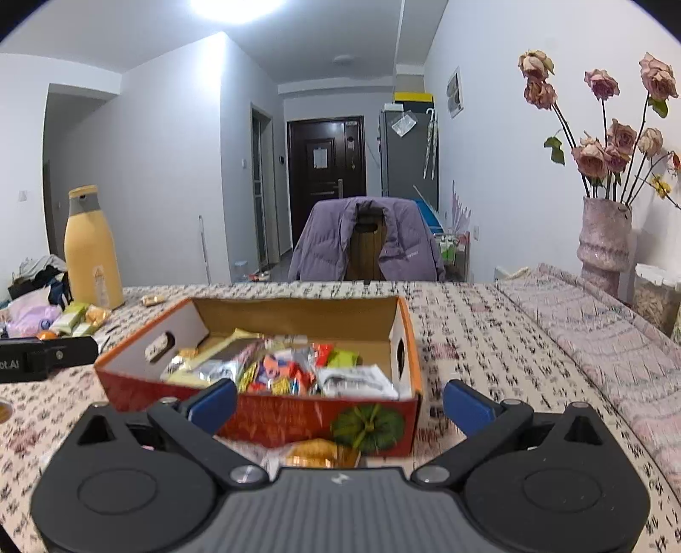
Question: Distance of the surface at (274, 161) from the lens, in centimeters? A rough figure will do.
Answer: approximately 394 centimeters

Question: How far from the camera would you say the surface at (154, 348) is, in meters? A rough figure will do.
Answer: approximately 0.36 meters

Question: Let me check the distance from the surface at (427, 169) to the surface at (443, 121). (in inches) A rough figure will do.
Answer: approximately 21 inches

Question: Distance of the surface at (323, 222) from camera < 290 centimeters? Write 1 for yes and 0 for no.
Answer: 1

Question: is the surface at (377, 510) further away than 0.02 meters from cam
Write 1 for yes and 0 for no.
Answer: 1

